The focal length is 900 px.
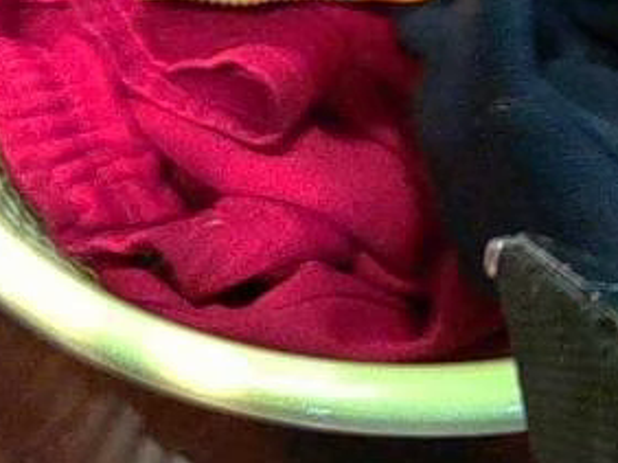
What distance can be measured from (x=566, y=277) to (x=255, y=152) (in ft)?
0.58

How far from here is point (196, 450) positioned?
26.8 centimetres

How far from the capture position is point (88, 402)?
0.913 ft

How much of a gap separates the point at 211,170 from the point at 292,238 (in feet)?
0.11

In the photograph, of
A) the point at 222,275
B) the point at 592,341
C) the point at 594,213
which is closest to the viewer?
the point at 592,341

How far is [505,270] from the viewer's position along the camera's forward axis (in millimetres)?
113

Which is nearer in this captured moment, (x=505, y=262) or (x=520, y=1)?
(x=505, y=262)

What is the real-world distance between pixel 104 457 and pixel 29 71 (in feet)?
0.39

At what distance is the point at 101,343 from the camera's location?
19.5 cm

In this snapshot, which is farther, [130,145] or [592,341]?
[130,145]

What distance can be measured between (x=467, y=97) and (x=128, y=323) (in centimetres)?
8.7

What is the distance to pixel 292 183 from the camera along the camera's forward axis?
26.1 cm

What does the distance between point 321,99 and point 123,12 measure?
2.75 inches

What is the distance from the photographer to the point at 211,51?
0.28 m

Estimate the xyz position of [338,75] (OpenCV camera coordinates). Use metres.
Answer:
(0.008, -0.047, 0.274)

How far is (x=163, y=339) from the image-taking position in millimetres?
195

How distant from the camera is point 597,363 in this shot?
0.295 feet

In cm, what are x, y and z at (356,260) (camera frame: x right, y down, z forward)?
(1.2, 0.8, 26.1)

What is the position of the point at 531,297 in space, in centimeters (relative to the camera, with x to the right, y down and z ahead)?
(2.4, 0.7, 10.6)

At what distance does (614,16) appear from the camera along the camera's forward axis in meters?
0.20

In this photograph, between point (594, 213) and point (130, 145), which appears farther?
point (130, 145)

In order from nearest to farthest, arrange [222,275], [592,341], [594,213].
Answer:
1. [592,341]
2. [594,213]
3. [222,275]

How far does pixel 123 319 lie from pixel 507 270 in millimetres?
109
